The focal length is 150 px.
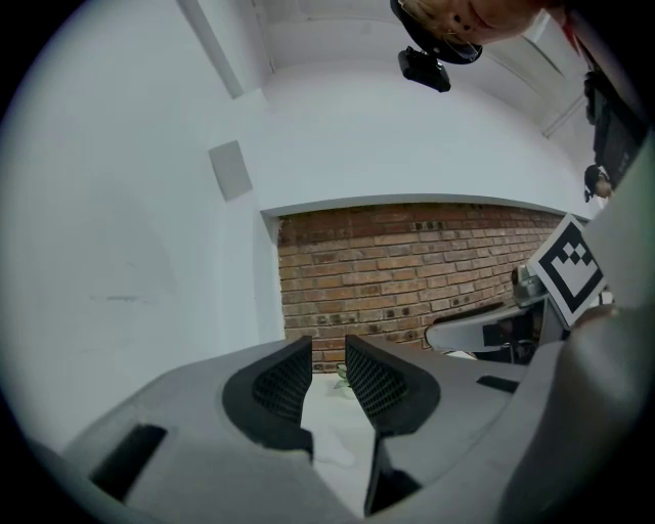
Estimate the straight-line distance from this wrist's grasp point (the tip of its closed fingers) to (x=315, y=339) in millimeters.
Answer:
654

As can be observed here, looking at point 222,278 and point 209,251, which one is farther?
point 222,278

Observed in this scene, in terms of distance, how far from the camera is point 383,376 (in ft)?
0.22

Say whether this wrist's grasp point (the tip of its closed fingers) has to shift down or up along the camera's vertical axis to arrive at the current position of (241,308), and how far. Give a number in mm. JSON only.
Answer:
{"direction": "down", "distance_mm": 127}

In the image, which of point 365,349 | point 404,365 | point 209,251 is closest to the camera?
point 404,365

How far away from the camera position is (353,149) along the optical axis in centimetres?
63.4

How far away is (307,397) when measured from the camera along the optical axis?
1.122ft

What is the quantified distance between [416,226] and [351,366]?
80.2 cm

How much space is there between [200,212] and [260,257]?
0.956 feet

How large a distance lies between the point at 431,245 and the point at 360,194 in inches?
17.69

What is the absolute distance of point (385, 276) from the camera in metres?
0.70

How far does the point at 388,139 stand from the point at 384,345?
0.91 m

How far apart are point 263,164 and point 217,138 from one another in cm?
24.4

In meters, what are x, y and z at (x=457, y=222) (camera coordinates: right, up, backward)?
(0.732, 0.216, -0.697)

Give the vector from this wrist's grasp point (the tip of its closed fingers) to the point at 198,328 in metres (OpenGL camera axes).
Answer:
(-0.422, -0.161, -0.266)

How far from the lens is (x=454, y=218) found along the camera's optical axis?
2.302 feet

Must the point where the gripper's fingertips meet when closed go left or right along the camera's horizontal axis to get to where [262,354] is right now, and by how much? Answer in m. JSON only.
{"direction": "left", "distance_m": 0.046}

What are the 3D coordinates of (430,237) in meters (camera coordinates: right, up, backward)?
(0.530, 0.119, -0.703)

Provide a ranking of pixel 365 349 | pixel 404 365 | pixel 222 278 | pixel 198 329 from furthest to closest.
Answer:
pixel 222 278
pixel 198 329
pixel 365 349
pixel 404 365

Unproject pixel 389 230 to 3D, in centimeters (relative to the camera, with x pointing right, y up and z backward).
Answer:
(30.7, 15.1, -72.7)

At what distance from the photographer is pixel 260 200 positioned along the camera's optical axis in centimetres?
62.0

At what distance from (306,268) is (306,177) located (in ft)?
1.39

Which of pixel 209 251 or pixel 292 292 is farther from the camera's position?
pixel 292 292

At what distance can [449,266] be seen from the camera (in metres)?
0.67

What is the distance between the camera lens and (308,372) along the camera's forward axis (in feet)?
0.32

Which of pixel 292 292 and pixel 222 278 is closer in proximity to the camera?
pixel 222 278

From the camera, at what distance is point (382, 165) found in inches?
24.27
